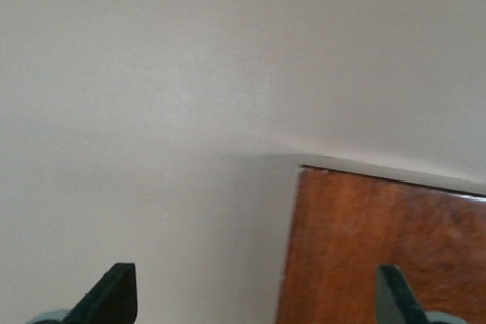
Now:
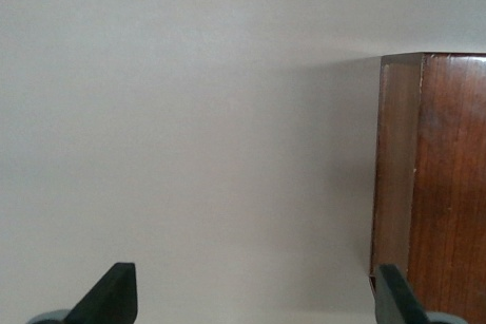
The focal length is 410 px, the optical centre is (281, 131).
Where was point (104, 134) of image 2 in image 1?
[47, 187]
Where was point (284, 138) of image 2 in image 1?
[209, 218]
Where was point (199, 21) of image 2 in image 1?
[150, 97]
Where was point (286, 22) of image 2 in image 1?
[227, 109]
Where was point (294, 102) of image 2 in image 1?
[224, 185]
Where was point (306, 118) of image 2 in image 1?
[233, 202]
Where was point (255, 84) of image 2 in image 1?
[191, 162]
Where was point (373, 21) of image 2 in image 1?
[307, 120]
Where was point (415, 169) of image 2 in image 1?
[284, 276]
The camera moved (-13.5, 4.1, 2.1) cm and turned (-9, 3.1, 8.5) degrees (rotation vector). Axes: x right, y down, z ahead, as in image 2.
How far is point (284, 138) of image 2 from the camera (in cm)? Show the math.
Match in image 1: (209, 218)
Lens distortion: small
Without the rotation = (209, 218) rotated by (9, -3.1, -8.5) degrees = (197, 164)
Disparity in x = 197 - 284 = -87 px
Pixels from centre = 197 - 281 = -84 px
Depth = (focal length * move right - pixels from centre * move ahead) / disparity = (410 * (-13.5) - (-84) * 2.1) / (-87) = (-5535 - (-176.4)) / (-87) = -5358.6 / (-87) = 61.6 cm
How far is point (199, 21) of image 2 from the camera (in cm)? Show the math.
Match in image 1: (150, 97)
Lens distortion: small
Without the rotation = (150, 97) rotated by (9, -3.1, -8.5) degrees = (113, 52)
Disparity in x = 113 - 199 = -86 px
Pixels from centre = 113 - 281 = -168 px
Depth = (focal length * move right - pixels from centre * move ahead) / disparity = (410 * (-13.5) - (-168) * 2.1) / (-86) = (-5535 - (-352.8)) / (-86) = -5182.2 / (-86) = 60.3 cm
